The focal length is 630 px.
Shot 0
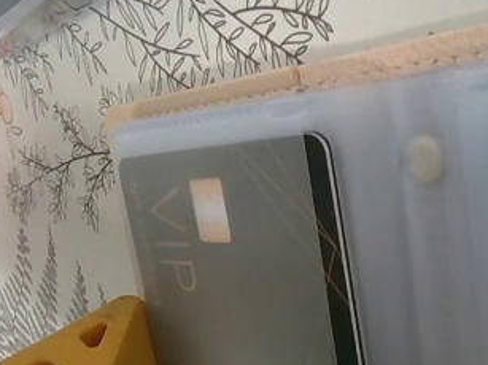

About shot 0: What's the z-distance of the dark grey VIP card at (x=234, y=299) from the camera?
About 110 mm.
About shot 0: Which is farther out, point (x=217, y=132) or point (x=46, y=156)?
Probably point (x=46, y=156).
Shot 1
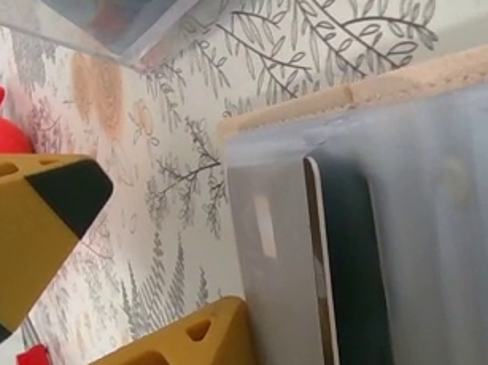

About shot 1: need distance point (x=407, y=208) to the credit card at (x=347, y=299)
I get 18 mm.
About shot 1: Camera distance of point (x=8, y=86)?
I'd estimate 495 mm.
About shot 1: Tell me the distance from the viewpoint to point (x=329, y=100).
Close to 116 mm.
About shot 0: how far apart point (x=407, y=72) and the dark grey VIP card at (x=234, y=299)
Best guess: 51 mm.
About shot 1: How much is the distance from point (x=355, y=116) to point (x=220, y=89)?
64 mm
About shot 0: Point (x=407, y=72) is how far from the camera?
Depth: 83 mm.
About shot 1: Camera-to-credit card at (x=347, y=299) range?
Roughly 97 mm.
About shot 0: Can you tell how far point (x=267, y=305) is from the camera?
Close to 104 mm.
